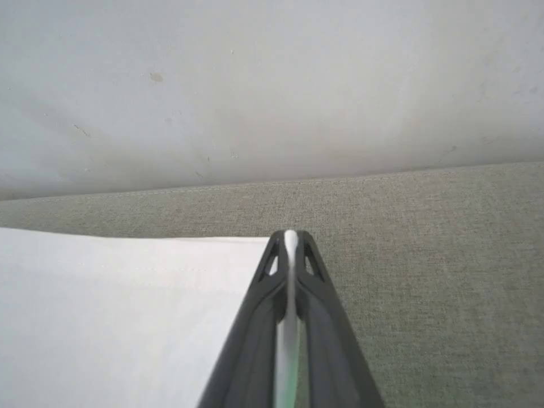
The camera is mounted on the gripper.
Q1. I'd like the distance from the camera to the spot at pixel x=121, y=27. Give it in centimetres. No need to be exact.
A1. 24 cm

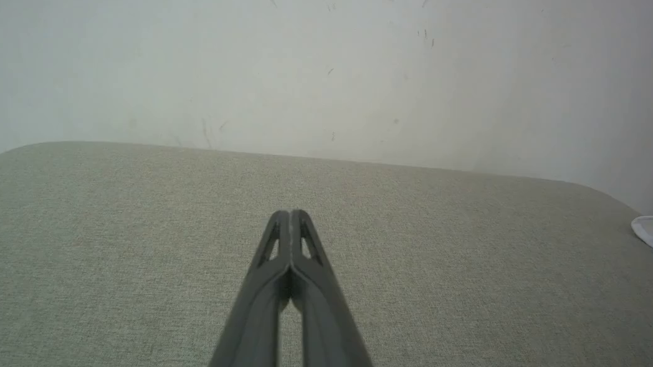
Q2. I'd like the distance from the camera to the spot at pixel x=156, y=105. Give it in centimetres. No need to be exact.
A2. 61 cm

